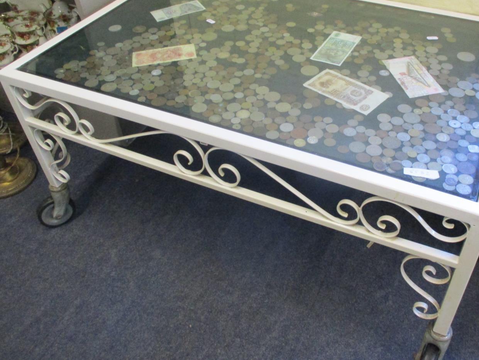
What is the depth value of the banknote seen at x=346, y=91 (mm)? 1245 mm
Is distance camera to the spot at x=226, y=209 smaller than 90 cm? no
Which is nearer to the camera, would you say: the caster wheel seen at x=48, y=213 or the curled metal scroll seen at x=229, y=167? the curled metal scroll
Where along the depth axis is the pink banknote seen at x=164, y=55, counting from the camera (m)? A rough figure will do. 1.35 m
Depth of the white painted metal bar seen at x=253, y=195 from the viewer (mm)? 1230 mm
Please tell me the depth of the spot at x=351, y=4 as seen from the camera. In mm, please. 1505 mm
